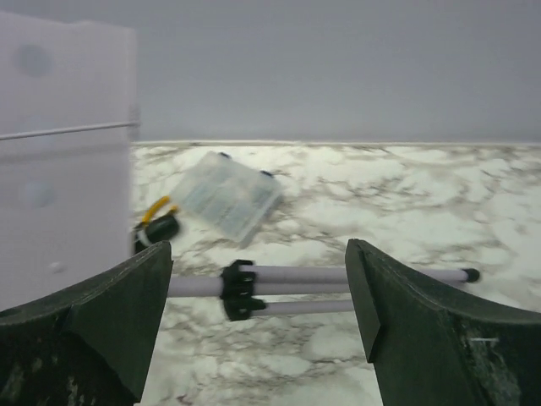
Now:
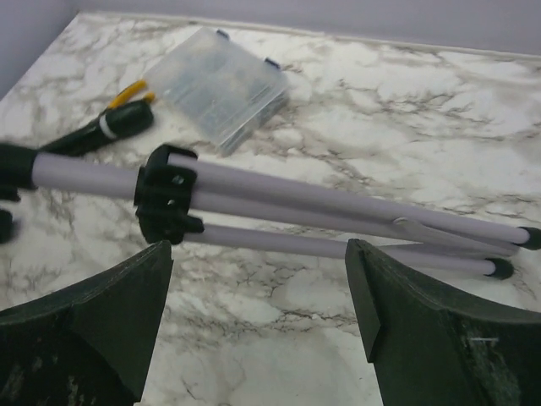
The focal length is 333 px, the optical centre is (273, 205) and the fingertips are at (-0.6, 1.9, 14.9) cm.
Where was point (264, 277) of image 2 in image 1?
[292, 337]
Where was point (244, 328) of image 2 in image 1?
[285, 381]
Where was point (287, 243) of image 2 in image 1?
[307, 307]
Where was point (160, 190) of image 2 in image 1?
[236, 287]
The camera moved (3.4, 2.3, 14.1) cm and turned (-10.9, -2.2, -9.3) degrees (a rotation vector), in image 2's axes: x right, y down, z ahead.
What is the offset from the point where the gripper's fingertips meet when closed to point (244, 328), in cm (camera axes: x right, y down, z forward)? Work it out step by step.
Match in image 1: (285, 381)
Lens distortion: small
Corrected for the turn = (285, 381) rotated by (10.9, 2.2, 9.3) degrees = (275, 307)
Shift in x = 275 − 244 = 31 px
Pixels from centre = 275 − 273 = 2 px
Depth = (focal length × move right − pixels from centre × move ahead) ÷ shift = (333 × 3.4 − 2 × 14.1) ÷ 31 = (1132.2 − 28.2) ÷ 31 = 1104 ÷ 31 = 35.6 cm
Right of the camera = (x − centre x) × depth ÷ focal length = (244 − 273) × 35.6 ÷ 333 = -3.1 cm
Down from the camera = (y − centre y) × depth ÷ focal length = (328 − 205) × 35.6 ÷ 333 = 13.1 cm
From the fingertips = (right, down, depth) − fingertips = (-3.1, 13.1, 35.6) − (-0.6, 1.9, 14.9) = (-2.5, 11.2, 20.7) cm
Would the fingertips close on that exact spot? no
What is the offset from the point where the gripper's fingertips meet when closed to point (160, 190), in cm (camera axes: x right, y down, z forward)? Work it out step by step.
Match in image 1: (236, 287)
Lens distortion: small
Corrected for the turn = (236, 287) rotated by (10.9, 2.2, 9.3) degrees = (242, 216)
Shift in x = 242 − 160 = 82 px
Pixels from centre = 242 − 273 = -31 px
Depth = (focal length × move right − pixels from centre × move ahead) ÷ shift = (333 × 3.4 − (-31) × 14.1) ÷ 82 = (1132.2 − (-437.1)) ÷ 82 = 1569.3 ÷ 82 = 19.1 cm
Right of the camera = (x − centre x) × depth ÷ focal length = (160 − 273) × 19.1 ÷ 333 = -6.5 cm
Down from the camera = (y − centre y) × depth ÷ focal length = (190 − 205) × 19.1 ÷ 333 = -0.9 cm
From the fingertips = (right, down, depth) − fingertips = (-6.5, -0.9, 19.1) − (-0.6, 1.9, 14.9) = (-5.9, -2.8, 4.2) cm
Would the fingertips close on that exact spot? no
